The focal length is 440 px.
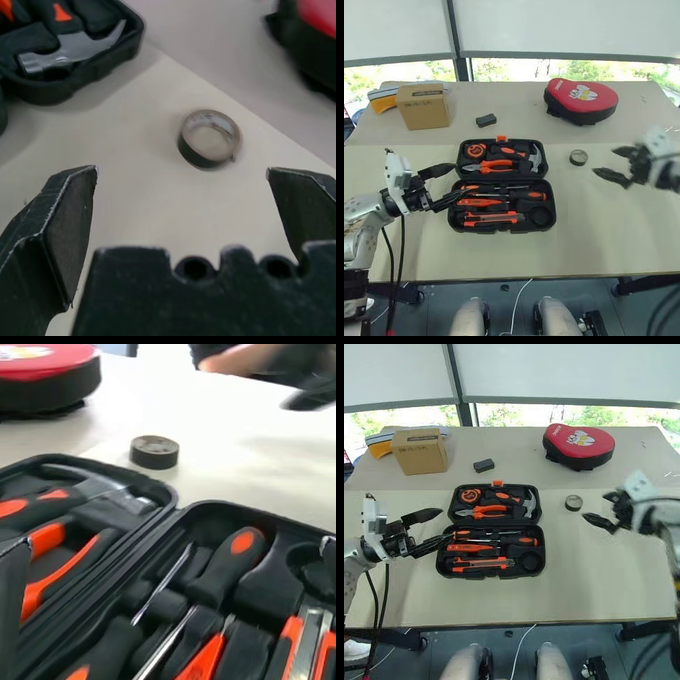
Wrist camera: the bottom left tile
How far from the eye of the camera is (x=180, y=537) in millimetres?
295

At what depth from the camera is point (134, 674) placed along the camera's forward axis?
0.196 meters

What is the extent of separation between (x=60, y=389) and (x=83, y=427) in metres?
0.053

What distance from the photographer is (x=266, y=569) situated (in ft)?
0.868

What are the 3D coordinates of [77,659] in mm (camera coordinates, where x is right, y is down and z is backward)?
(-42, 68, -197)

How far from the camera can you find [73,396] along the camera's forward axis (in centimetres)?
54.2

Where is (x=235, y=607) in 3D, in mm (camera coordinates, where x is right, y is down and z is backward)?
(38, 54, -249)

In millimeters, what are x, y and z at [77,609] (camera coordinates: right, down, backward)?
(-44, 48, -210)

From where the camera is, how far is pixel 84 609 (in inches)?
8.30

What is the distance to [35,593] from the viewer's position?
219 mm

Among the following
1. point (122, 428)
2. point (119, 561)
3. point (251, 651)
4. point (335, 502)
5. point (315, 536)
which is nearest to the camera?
point (251, 651)

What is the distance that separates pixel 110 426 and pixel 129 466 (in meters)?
0.119

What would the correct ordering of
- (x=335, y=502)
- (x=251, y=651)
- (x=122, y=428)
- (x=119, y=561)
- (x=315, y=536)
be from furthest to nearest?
1. (x=122, y=428)
2. (x=335, y=502)
3. (x=315, y=536)
4. (x=119, y=561)
5. (x=251, y=651)

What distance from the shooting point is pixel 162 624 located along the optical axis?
8.75 inches

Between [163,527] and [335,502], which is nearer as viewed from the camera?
[163,527]

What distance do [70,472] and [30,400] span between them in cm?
19.7

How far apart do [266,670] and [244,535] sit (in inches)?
4.23

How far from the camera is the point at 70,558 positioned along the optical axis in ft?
0.858

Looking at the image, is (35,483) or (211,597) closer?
(211,597)

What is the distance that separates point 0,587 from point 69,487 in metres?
0.255

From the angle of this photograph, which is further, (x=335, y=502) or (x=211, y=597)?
(x=335, y=502)

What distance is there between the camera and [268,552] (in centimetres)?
28.3

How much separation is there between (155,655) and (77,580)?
0.059 meters
